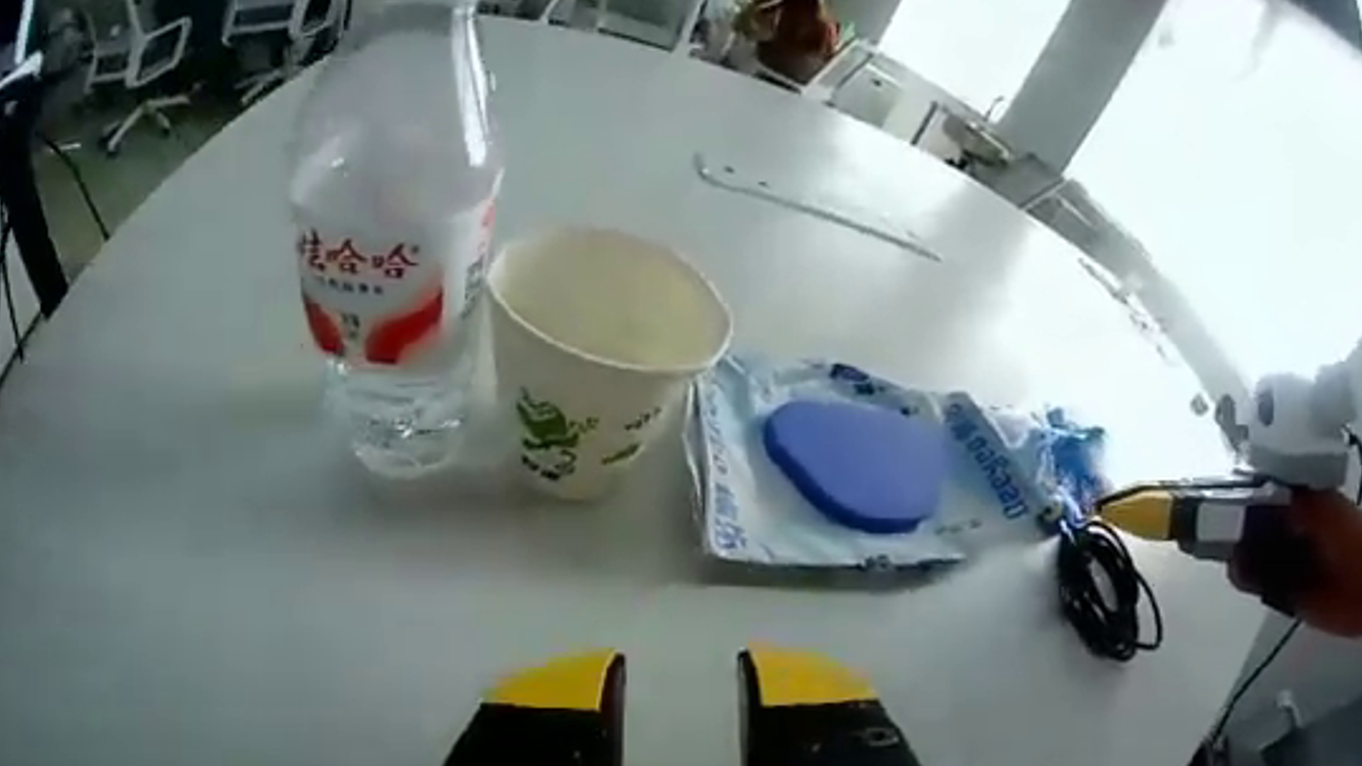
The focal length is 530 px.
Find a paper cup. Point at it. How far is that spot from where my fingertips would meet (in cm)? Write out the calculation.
Where the fingertips would meet: pixel (671, 626), depth ≈ 12.4 cm
Paper cup: pixel (607, 322), depth ≈ 18.0 cm
Forward = object depth - fingertip depth = 18.0 - 12.4 = 5.6 cm
Right of the fingertips ≈ -2.3 cm
Down from the fingertips ≈ -8.4 cm
Total distance = √(forward² + right² + down²) = √(5.6² + (-2.3)² + (-8.4)²) = 10.4 cm
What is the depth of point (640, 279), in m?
0.18
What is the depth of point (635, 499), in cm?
20.6
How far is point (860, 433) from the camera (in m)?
0.26
